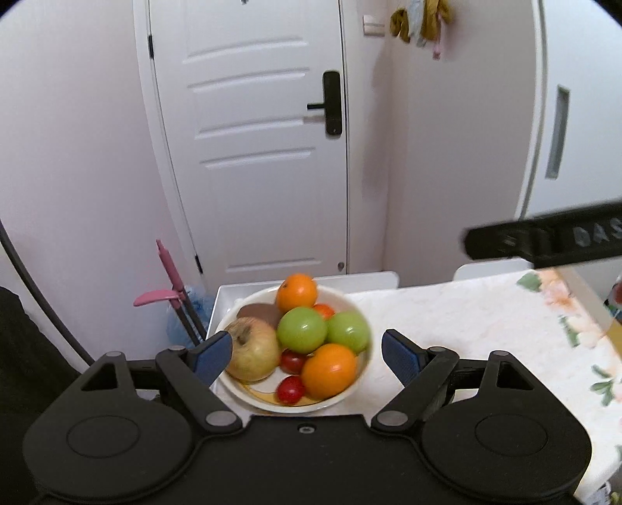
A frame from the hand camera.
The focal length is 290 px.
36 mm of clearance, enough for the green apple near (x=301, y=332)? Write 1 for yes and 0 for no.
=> 0
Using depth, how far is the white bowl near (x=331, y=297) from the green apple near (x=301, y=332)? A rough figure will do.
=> ~117 mm.
